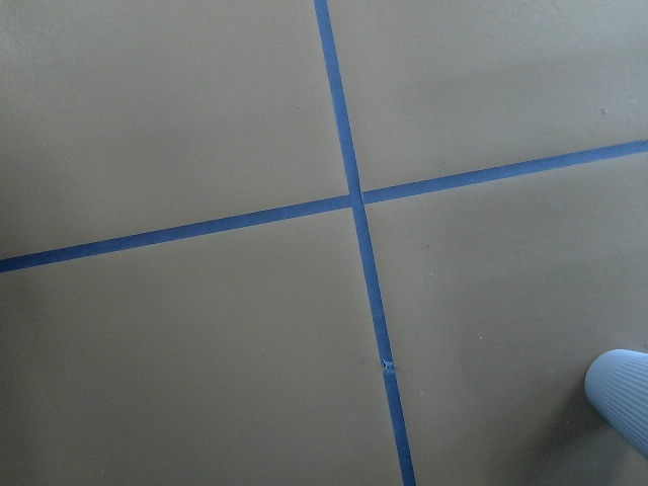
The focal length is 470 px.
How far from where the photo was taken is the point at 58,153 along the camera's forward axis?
0.36m

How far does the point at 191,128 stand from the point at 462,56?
0.712 feet

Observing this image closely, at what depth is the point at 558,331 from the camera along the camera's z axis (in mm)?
372

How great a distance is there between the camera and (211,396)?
366mm

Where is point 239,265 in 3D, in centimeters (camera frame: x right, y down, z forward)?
(-6.6, 1.6, 36.5)

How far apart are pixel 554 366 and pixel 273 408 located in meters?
0.22

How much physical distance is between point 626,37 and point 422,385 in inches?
12.50

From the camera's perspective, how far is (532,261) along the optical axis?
1.215 ft

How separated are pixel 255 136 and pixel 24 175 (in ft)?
0.59

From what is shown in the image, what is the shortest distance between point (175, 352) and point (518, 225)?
0.29 meters

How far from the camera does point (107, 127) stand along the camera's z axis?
362mm

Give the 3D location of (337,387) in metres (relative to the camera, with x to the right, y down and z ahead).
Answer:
(0.010, 0.111, 0.369)

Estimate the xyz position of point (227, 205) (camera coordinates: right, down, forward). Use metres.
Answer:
(-0.075, -0.031, 0.365)

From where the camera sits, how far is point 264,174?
14.36 inches

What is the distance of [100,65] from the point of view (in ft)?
1.18

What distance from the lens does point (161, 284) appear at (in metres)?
0.36

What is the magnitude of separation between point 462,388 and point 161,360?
0.24m

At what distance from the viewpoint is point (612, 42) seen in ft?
1.21
